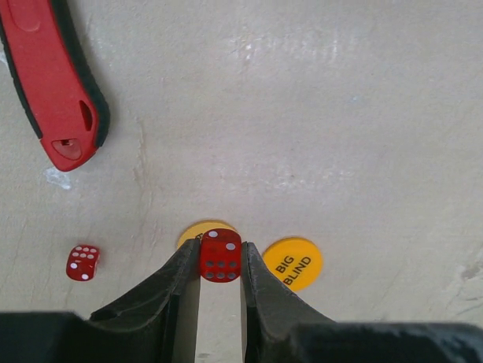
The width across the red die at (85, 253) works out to 1.8 cm.
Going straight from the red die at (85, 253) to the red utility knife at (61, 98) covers 10.3 cm.
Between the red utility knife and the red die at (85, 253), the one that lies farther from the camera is the red die.
